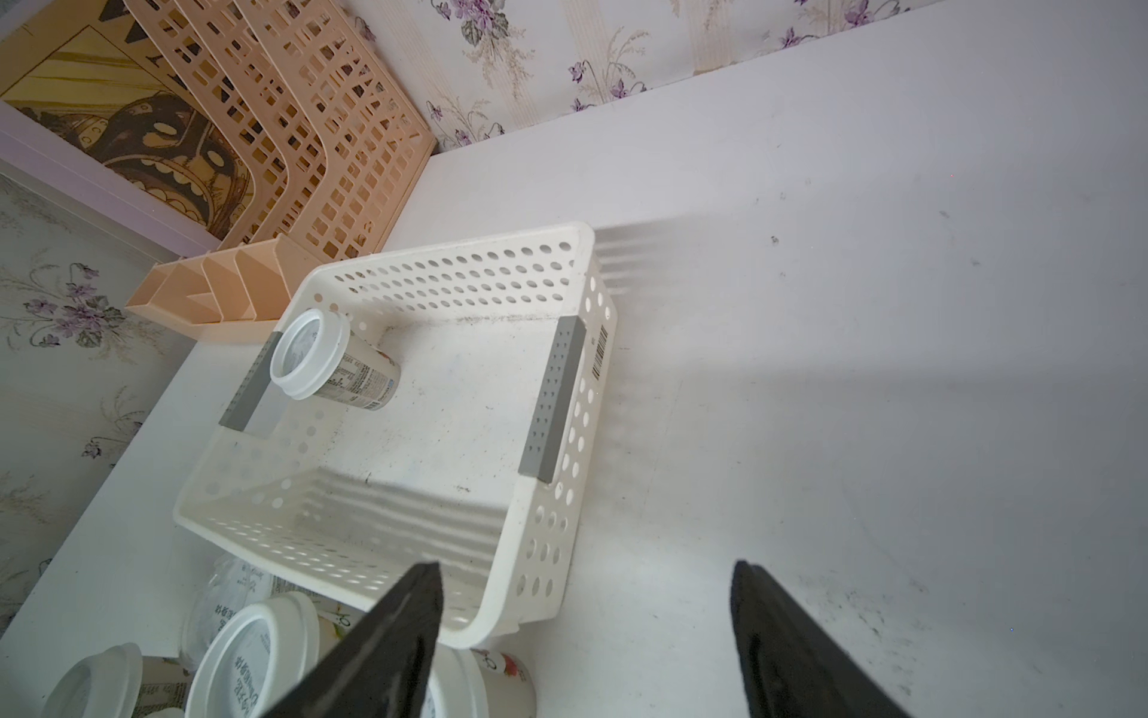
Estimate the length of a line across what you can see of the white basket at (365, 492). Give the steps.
True size ≈ 22.0 cm
Edge pixels: (348, 603), (497, 235)
Size in pixels = sqrt((497 - 348)^2 + (603 - 235)^2) = 397 px
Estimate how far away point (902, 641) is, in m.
0.170
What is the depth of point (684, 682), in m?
0.192
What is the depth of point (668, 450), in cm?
24.6
